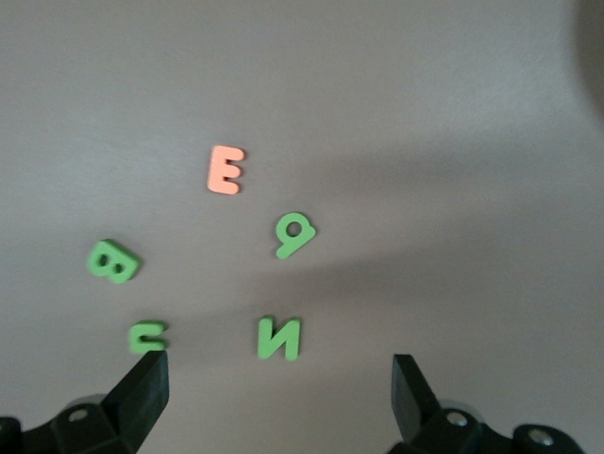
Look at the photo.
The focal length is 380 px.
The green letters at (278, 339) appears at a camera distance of 28.3 cm.
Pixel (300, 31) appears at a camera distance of 25.4 cm.
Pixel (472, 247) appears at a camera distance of 28.1 cm.
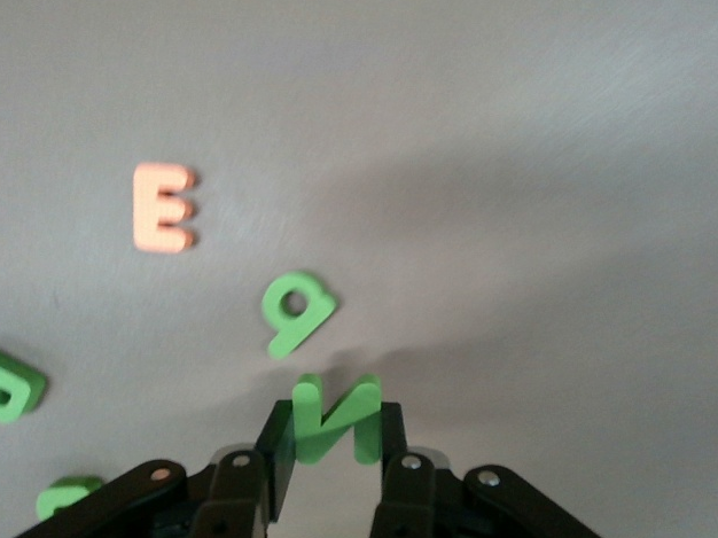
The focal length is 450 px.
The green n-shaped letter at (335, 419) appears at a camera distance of 14.9 cm.
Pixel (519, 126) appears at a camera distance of 16.6 cm.
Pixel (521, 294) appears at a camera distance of 17.5 cm.
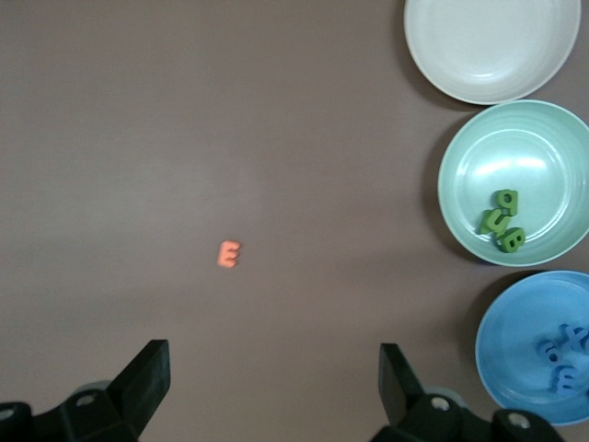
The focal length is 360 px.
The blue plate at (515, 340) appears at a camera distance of 45.7 cm.
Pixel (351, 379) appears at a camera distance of 47.4 cm.
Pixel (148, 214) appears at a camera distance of 46.5 cm.
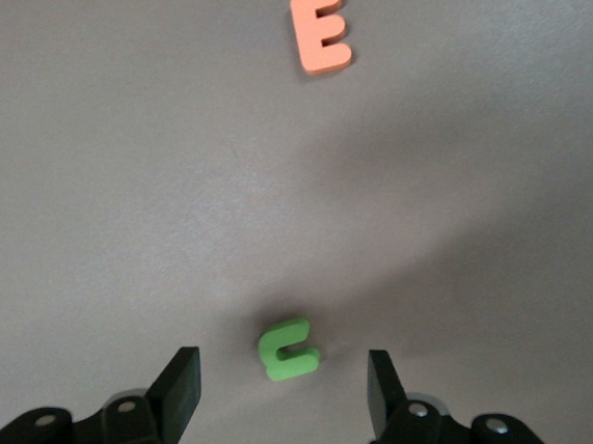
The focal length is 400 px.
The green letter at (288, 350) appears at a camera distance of 18.4 cm.
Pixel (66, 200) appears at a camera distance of 19.3 cm.
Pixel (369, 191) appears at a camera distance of 17.1 cm.
